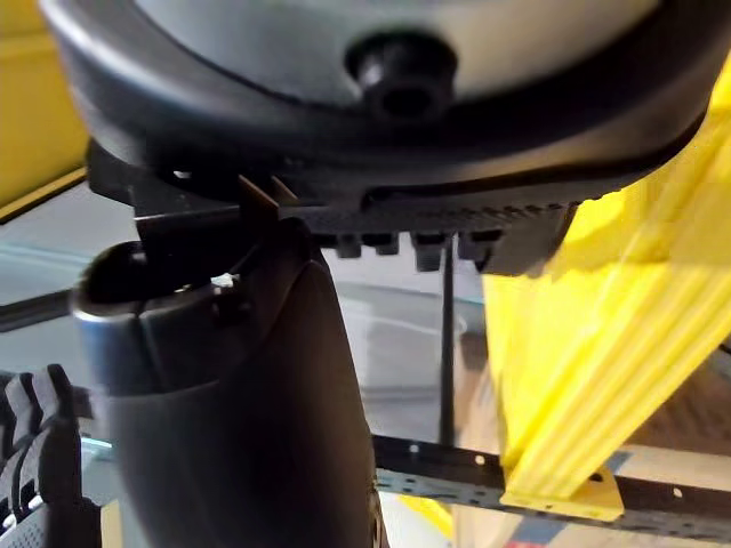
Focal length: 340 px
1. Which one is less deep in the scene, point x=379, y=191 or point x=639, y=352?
That's point x=379, y=191.
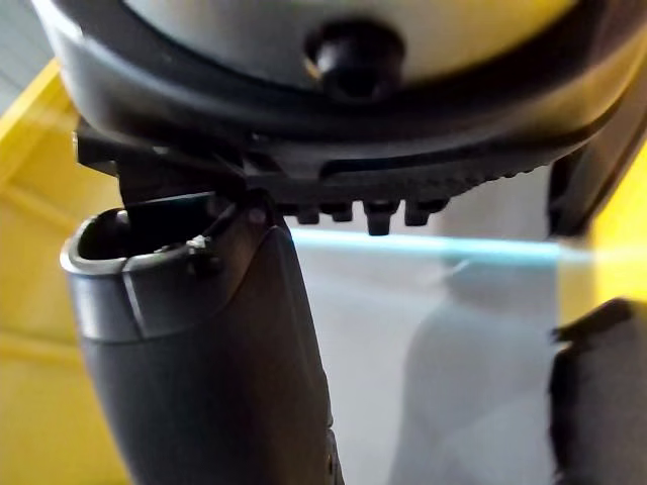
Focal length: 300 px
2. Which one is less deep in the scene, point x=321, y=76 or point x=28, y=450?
That's point x=321, y=76.
